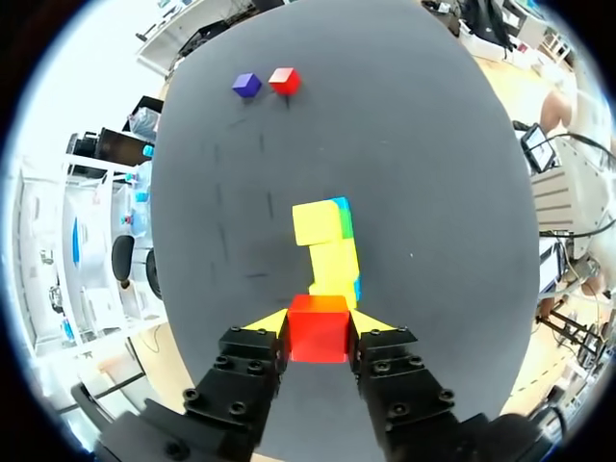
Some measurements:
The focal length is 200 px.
Between the red cube at (285, 77) and the yellow cube at (318, 225), the object deeper in the scene is the red cube.
The Euclidean distance from the purple cube at (246, 86) to the red cube at (285, 77) measures 7 cm.
For the yellow cube at (318, 225), the width is 3 cm.
From where the picture was taken, the purple cube at (246, 86) is about 23 cm away.
